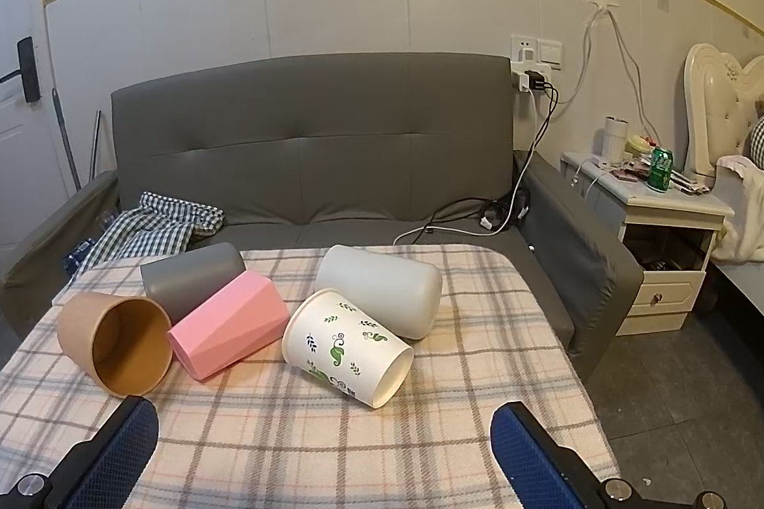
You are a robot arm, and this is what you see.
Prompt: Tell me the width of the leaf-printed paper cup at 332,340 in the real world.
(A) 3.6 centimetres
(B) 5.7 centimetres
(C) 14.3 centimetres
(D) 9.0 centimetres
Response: B

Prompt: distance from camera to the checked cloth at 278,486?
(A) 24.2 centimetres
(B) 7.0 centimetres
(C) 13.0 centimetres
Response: A

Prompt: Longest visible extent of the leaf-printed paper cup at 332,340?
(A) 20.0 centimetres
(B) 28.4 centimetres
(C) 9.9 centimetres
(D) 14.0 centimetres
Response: C

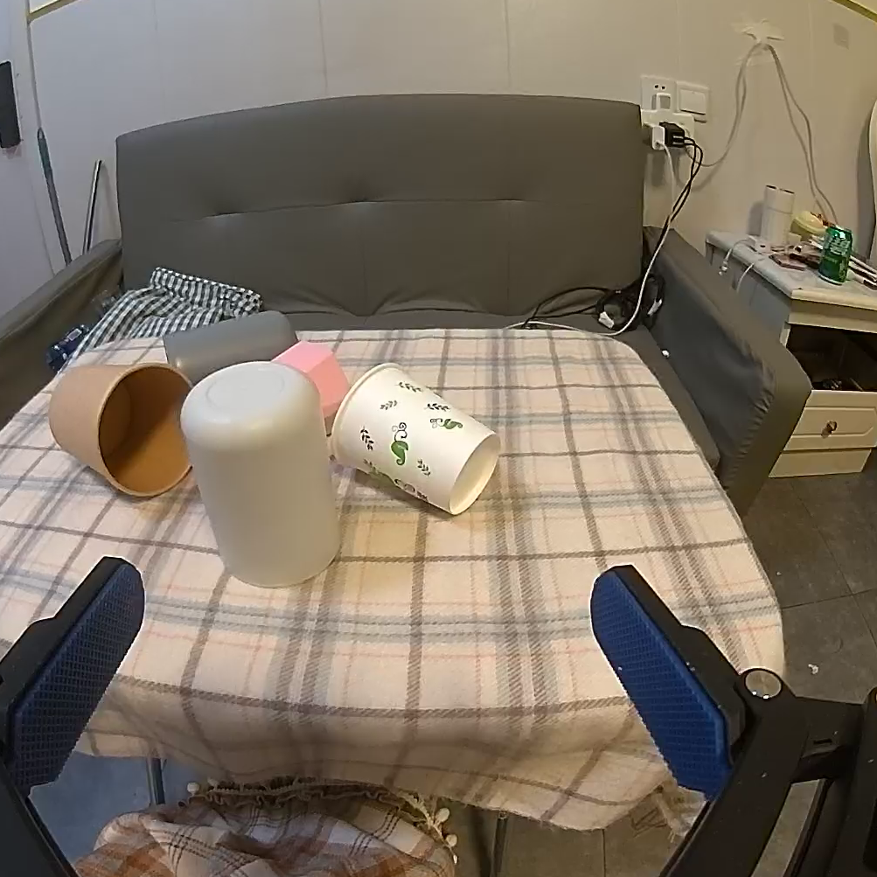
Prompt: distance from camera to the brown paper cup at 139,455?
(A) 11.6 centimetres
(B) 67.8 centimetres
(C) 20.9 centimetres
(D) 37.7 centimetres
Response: D

